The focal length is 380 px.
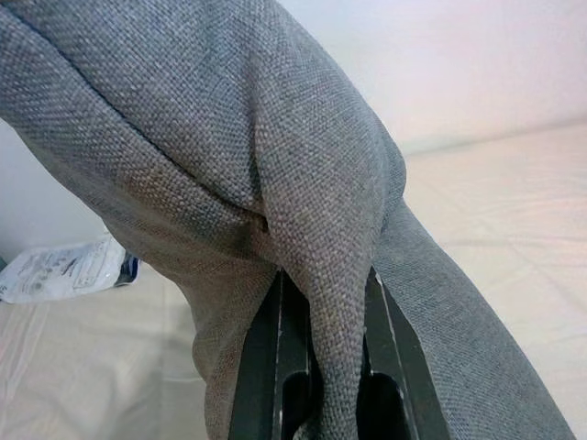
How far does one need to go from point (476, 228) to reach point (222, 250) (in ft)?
1.960

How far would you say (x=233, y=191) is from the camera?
7.2cm

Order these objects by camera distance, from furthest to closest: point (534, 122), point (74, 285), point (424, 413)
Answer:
point (534, 122) > point (74, 285) > point (424, 413)

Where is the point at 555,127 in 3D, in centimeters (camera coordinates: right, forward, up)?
(61.3, 87.8, 21.5)

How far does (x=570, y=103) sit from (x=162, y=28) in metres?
1.071

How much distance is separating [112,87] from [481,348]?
0.391 feet

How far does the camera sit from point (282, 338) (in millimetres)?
66

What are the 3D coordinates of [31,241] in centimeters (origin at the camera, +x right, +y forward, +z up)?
(-57.4, 80.6, -5.0)

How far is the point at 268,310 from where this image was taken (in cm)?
7.1

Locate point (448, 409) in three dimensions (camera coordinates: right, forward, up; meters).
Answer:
(0.037, 0.090, -0.046)

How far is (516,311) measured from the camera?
448mm

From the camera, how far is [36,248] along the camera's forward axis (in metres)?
0.816

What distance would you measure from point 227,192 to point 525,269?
545mm

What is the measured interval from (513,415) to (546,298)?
0.436m

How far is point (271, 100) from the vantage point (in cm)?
7.2

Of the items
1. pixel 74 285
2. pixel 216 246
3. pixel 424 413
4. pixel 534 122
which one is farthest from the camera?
pixel 534 122

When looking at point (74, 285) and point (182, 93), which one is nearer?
point (182, 93)

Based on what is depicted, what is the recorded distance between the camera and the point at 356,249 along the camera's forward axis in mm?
68

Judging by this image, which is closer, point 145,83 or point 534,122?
point 145,83

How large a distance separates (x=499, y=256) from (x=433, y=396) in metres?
0.545

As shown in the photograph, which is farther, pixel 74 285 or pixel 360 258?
pixel 74 285

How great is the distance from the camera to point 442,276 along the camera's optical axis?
0.127 meters

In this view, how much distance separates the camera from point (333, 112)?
0.077 meters
